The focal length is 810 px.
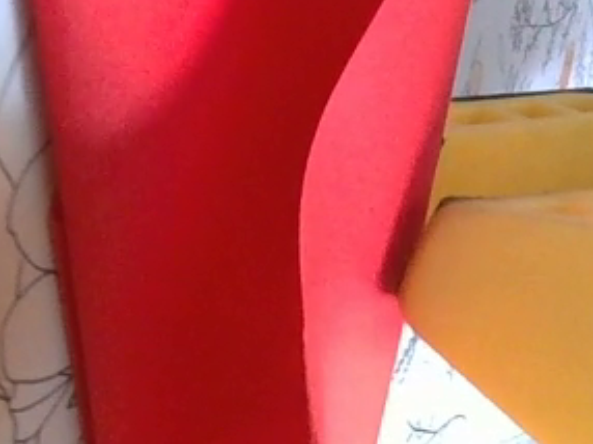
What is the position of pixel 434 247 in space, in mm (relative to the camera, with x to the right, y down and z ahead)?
(16, 3, 95)

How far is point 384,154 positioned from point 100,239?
0.111ft

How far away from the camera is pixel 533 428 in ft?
0.291

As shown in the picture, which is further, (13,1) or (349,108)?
(349,108)

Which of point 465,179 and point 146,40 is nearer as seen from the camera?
point 146,40

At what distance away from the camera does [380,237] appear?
0.097 metres

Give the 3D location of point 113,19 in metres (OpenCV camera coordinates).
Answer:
(-0.016, -0.017, 0.068)

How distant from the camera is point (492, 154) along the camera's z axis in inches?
4.98

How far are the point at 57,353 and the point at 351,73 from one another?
41 millimetres

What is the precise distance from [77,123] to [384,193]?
0.126 ft

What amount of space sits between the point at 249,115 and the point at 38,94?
0.073 feet

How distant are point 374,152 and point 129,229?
2.9 centimetres

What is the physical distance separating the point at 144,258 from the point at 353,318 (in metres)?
0.031

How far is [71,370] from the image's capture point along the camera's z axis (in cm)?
8.1

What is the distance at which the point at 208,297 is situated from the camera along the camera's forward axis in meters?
0.087

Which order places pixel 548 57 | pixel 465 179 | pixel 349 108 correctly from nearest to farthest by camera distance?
pixel 349 108 → pixel 465 179 → pixel 548 57

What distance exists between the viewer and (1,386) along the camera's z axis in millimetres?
72

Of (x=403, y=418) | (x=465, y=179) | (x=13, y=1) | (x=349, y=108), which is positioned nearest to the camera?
(x=13, y=1)

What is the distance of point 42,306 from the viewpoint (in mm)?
74

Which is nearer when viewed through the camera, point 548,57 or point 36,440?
point 36,440

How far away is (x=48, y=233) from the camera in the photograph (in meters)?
0.073

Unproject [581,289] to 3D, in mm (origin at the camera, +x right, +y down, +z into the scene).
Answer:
(30, 7, 84)

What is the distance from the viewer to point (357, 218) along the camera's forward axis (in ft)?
0.303
